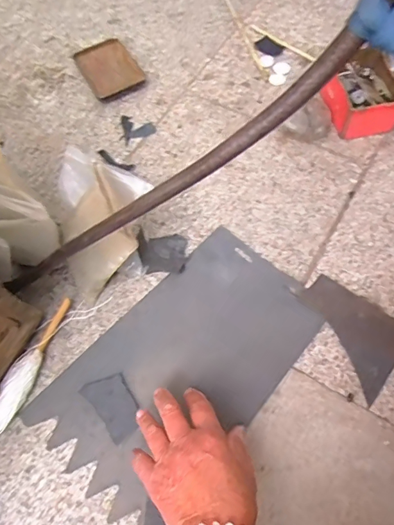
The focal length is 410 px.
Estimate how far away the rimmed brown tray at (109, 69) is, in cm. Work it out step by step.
Opposite edges: (86, 81), (134, 59)
Actual span ≈ 8.5 cm
Span in the image = √((134 - 86)² + (81 - 59)²) = 53 px
Distance = focal length × actual span / span in the image = 410 × 8.5 / 53 = 65.8 cm
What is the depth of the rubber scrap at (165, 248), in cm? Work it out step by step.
Opposite edges: (137, 250), (185, 250)
Actual span ≈ 6.1 cm
Span in the image = 185 - 137 = 48 px
Distance = focal length × actual span / span in the image = 410 × 6.1 / 48 = 52.1 cm
